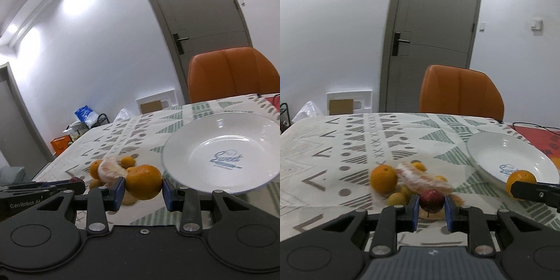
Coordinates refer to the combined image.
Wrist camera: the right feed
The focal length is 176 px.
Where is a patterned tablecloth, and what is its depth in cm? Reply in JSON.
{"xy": [316, 150], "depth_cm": 29.9}
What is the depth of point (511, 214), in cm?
8.9
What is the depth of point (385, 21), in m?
1.189
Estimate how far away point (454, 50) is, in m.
1.526
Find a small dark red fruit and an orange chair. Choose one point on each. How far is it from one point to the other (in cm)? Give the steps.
Small dark red fruit: pixel (431, 200), depth ≈ 13.8 cm
Orange chair: pixel (460, 94), depth ≈ 83.7 cm
Gap in the image plane ≈ 37.8 cm
Depth gap = 83.7 - 13.8 = 69.9 cm
Distance = √(gap in the image plane² + depth gap²) = √(37.8² + 69.9²) = 79.5 cm
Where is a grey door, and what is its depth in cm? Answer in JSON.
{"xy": [427, 51], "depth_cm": 147.1}
